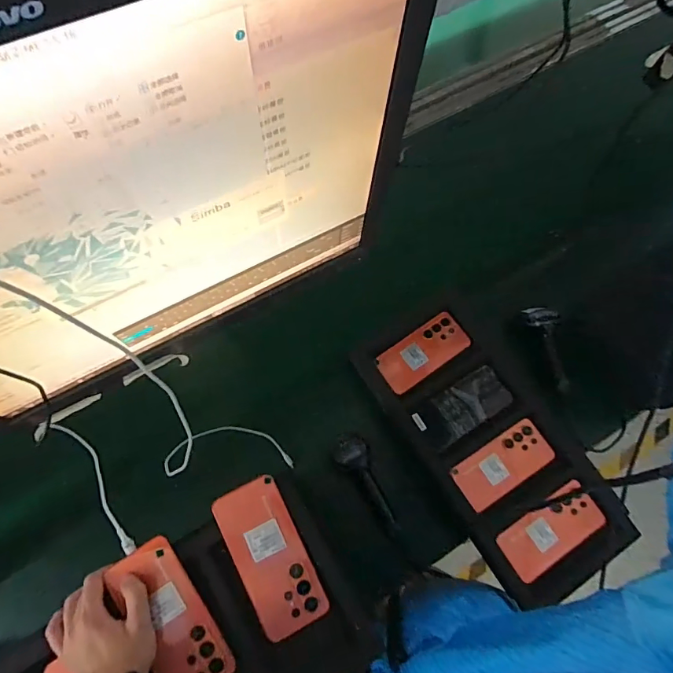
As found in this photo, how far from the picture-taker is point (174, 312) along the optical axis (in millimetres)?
361

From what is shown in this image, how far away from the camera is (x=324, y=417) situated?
809mm

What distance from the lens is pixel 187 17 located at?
0.553 feet

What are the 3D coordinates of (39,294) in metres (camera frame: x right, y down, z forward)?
(-0.173, -0.024, 0.256)

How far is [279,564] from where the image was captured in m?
0.51

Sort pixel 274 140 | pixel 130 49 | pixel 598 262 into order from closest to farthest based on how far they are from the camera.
pixel 130 49, pixel 274 140, pixel 598 262

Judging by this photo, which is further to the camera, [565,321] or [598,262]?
[565,321]

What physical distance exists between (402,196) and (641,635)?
671 mm

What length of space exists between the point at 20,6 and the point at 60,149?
0.06m

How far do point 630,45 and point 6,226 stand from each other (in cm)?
72.8

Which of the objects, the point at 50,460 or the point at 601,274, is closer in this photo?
the point at 601,274

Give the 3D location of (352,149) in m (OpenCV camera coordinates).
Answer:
(0.011, -0.126, 0.298)

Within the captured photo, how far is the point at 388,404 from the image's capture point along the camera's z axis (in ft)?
2.49

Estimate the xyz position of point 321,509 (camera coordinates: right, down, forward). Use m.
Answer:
(-0.027, 0.304, 0.774)

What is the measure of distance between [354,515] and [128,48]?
0.72 metres

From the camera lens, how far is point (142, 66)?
17.7cm

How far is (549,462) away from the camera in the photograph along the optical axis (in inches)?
27.79

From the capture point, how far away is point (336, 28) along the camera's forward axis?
0.690 feet

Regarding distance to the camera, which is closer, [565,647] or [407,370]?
[565,647]

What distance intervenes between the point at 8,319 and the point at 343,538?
2.082 feet

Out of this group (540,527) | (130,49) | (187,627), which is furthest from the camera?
(540,527)

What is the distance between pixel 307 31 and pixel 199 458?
707 mm

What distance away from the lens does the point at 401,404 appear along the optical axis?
751mm
